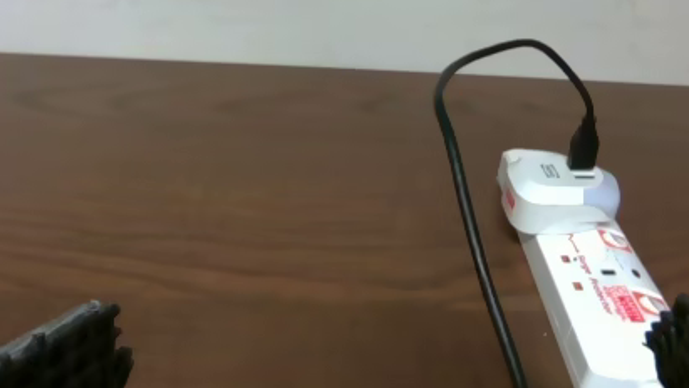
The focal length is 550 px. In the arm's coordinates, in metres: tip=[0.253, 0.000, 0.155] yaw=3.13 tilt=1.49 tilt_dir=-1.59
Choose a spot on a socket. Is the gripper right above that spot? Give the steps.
Socket: at (594, 286)
Spot straight below the gripper: below the image
Offset right in the image ≈ 0.125 m
Offset up in the image ≈ 0.165 m
Image right, in the arm's axes = (cos(yaw), sin(yaw)) = (cos(3.13), sin(3.13)) = (-1.000, 0.012)
Image up, in the arm's axes = (-sin(yaw), cos(yaw)) = (-0.012, -1.000)
Move = offset right × image right + offset up × image up = 0.125 × (-1.000, 0.012) + 0.165 × (-0.012, -1.000) = (-0.127, -0.164) m
Goal = tip + move = (0.253, 0.000) + (-0.127, -0.164) = (0.126, -0.164) m
Distance to move = √((-0.127)² + (-0.164)²) = 0.207 m
Lined up (within 0.02 m)? 0.207 ≥ 0.02, so no
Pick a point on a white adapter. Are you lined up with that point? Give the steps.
White adapter: at (554, 182)
Spot straight below the gripper: below the image
Offset right in the image ≈ 0.112 m
Offset up in the image ≈ 0.223 m
Image right, in the arm's axes = (cos(yaw), sin(yaw)) = (cos(3.13), sin(3.13)) = (-1.000, 0.012)
Image up, in the arm's axes = (-sin(yaw), cos(yaw)) = (-0.012, -1.000)
Move = offset right × image right + offset up × image up = 0.112 × (-1.000, 0.012) + 0.223 × (-0.012, -1.000) = (-0.115, -0.222) m
Goal = tip + move = (0.253, 0.000) + (-0.115, -0.222) = (0.138, -0.222) m
Distance to move = √((-0.115)² + (-0.222)²) = 0.250 m
Lined up (within 0.02 m)? 0.250 ≥ 0.02, so no
